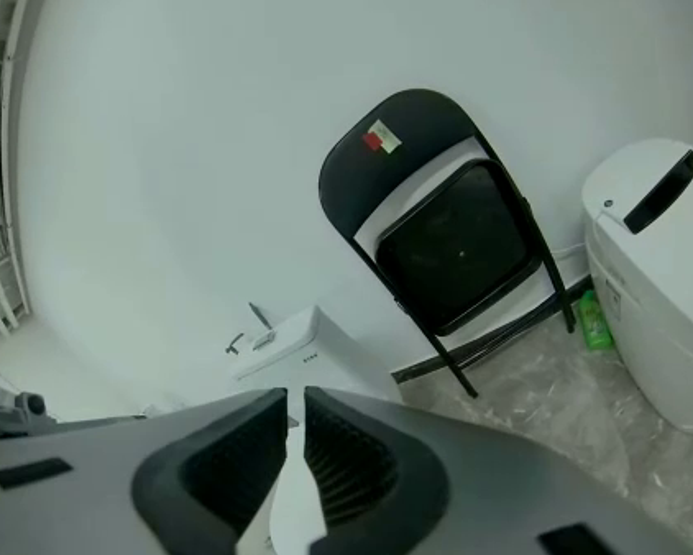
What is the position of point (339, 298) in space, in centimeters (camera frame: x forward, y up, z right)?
(95.3, -7.8, -2.7)

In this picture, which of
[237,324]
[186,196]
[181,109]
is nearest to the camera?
[181,109]

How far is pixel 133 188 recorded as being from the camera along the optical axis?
0.730 m

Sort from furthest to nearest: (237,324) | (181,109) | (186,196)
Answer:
1. (237,324)
2. (186,196)
3. (181,109)

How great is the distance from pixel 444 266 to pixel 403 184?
0.267 metres

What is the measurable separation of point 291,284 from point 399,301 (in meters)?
0.413

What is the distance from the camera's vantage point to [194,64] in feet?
1.652

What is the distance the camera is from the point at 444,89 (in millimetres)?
550

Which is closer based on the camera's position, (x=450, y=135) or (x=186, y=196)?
(x=450, y=135)

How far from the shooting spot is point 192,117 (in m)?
0.596

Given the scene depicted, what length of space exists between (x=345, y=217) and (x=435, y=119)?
0.346 m

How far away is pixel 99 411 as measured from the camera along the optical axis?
1779 millimetres

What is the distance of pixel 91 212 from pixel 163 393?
5.252 ft

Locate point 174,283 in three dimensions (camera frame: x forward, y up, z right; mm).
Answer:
(974, -34, -788)

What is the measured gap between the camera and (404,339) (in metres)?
1.046

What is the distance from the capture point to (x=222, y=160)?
67.8 centimetres

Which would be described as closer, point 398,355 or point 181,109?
point 181,109

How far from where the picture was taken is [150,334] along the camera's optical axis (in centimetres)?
120.6

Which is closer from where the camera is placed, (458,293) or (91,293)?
(458,293)

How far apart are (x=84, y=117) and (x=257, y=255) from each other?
3.215 ft

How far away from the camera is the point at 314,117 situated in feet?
1.994

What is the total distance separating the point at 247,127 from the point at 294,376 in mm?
750

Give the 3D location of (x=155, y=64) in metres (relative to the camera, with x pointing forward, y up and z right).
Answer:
(0.485, 0.695, -0.576)
